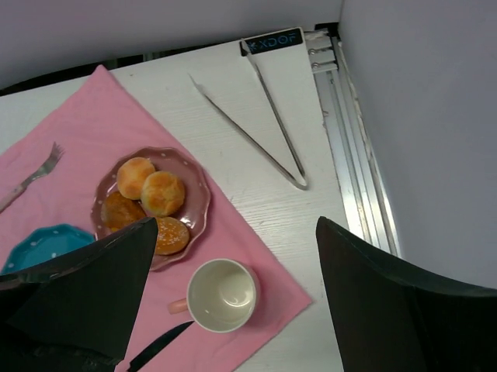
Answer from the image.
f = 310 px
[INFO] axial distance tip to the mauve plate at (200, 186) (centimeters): 22
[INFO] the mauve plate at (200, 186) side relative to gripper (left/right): left
